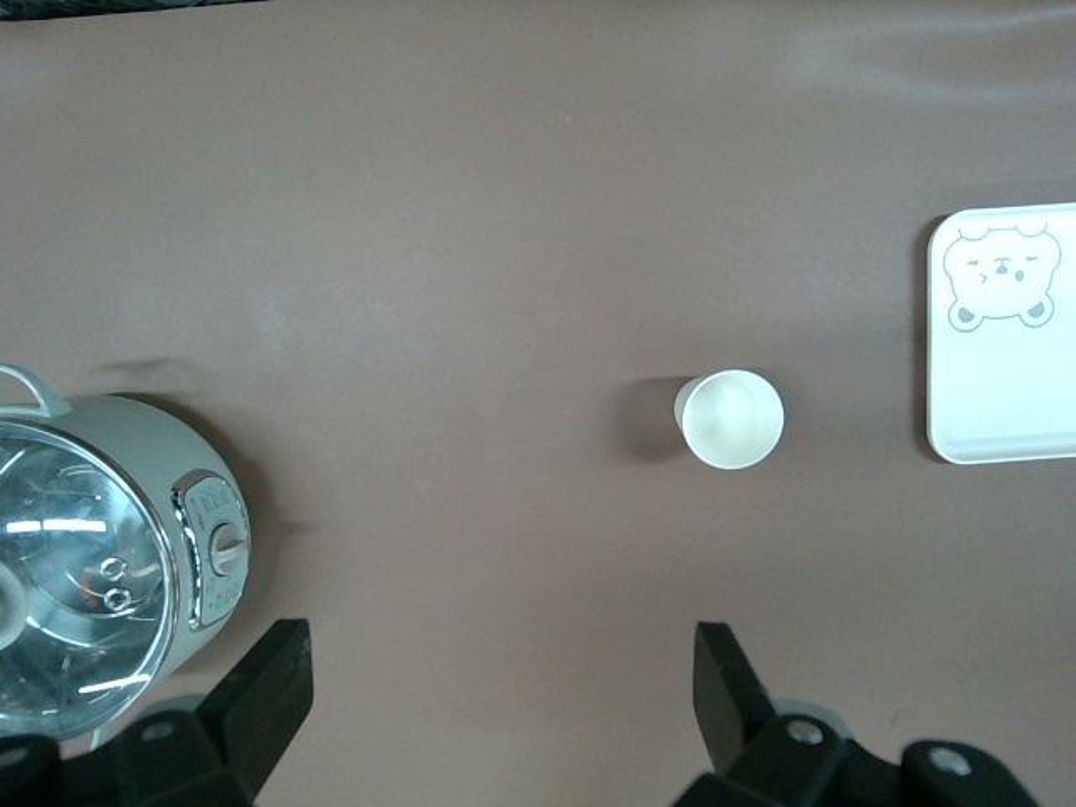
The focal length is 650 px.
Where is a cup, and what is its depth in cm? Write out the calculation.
Pixel: (730, 412)
Edge pixels: (683, 433), (782, 406)
Apparent size = √((782 - 683)² + (433 - 406)²) = 103 px
Actual size ≈ 7.7 cm
Depth = focal length · actual size / apparent size = 650 · 7.7 / 103 = 48.6 cm
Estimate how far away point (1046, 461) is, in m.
0.587
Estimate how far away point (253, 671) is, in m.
0.127
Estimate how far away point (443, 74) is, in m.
0.546
